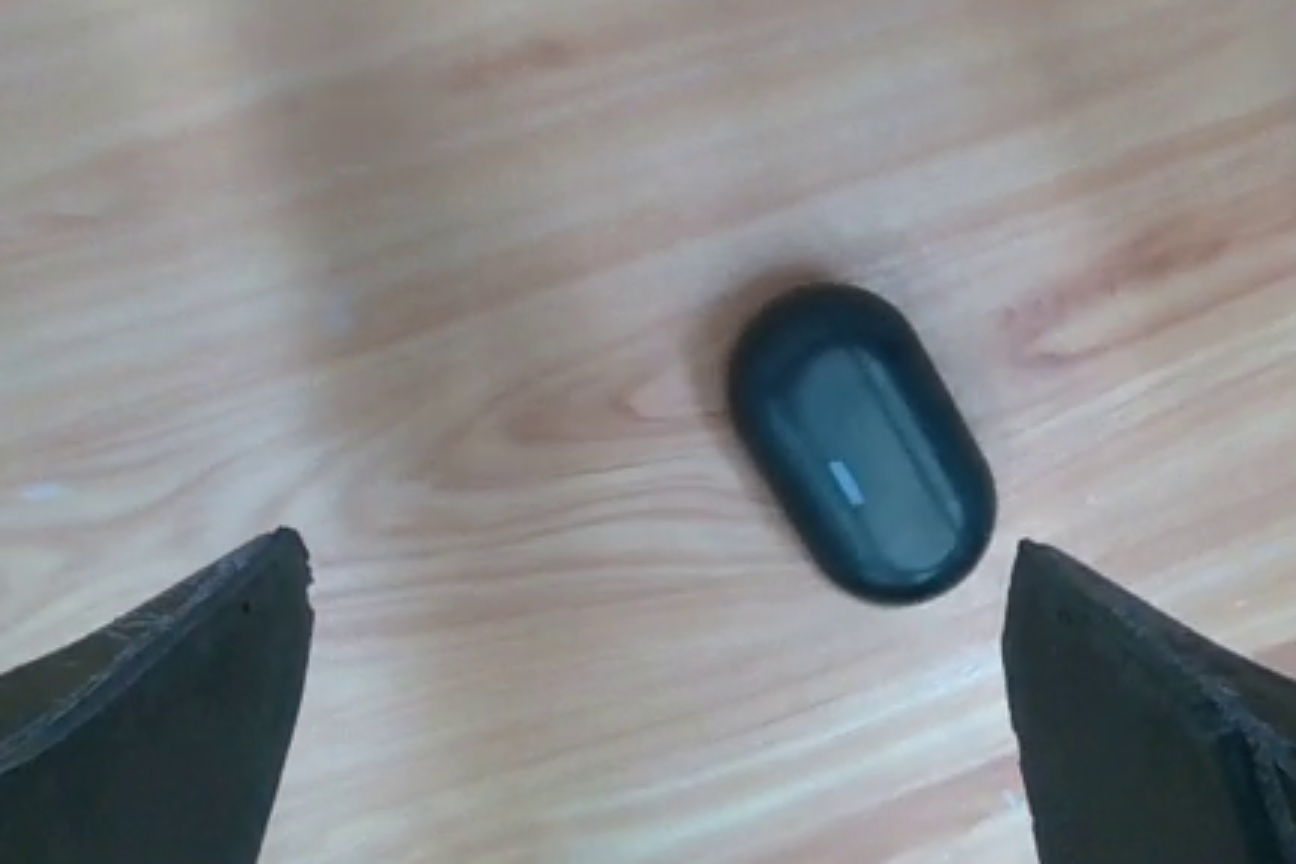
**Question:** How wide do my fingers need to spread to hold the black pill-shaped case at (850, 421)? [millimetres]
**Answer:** 38 millimetres.

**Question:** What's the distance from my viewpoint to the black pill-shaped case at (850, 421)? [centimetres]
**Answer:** 23.9 centimetres.

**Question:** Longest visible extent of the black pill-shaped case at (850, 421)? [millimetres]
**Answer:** 65 millimetres.

